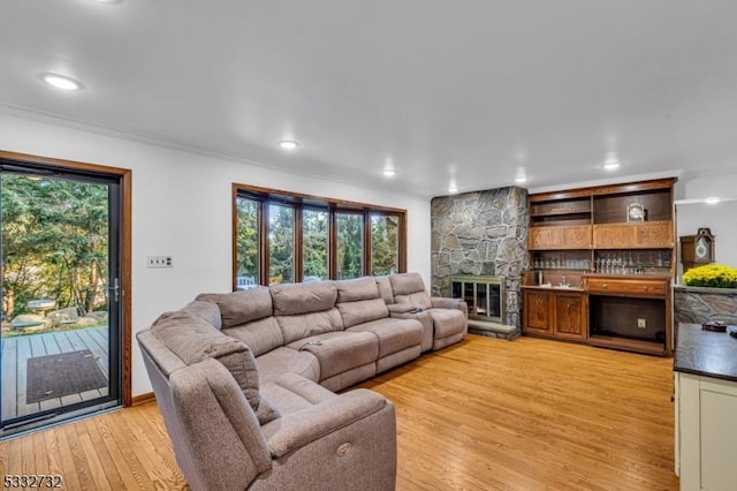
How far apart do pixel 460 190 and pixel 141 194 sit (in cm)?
469

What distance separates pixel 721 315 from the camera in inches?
142

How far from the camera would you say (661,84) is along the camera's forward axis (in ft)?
7.06

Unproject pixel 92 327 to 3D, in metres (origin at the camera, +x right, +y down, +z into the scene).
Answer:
(-2.41, 0.72, 3.03)

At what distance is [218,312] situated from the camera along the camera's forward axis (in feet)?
9.55

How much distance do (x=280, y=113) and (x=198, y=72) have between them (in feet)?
2.25

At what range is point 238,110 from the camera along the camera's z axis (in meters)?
2.56

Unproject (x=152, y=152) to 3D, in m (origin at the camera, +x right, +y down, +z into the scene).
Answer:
(-2.01, -0.86, 3.23)

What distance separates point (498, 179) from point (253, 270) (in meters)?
3.60

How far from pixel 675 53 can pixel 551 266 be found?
446 centimetres

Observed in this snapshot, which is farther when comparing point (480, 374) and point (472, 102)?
point (480, 374)

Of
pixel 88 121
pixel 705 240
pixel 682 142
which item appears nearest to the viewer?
pixel 88 121

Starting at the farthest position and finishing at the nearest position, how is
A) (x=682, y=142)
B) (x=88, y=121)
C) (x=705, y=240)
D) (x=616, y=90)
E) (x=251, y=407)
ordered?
(x=705, y=240)
(x=682, y=142)
(x=88, y=121)
(x=616, y=90)
(x=251, y=407)

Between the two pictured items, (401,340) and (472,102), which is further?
(401,340)

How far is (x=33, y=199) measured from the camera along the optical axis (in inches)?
108

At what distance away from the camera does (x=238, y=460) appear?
1.25 meters

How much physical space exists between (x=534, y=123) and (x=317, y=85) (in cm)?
182

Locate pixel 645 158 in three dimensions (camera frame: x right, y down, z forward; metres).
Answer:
(3.08, -0.97, 3.85)

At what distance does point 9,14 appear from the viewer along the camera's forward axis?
59.7 inches

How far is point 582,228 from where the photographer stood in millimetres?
5289

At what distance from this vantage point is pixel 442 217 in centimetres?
655

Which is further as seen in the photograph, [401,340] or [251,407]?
[401,340]

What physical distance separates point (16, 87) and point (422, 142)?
117 inches
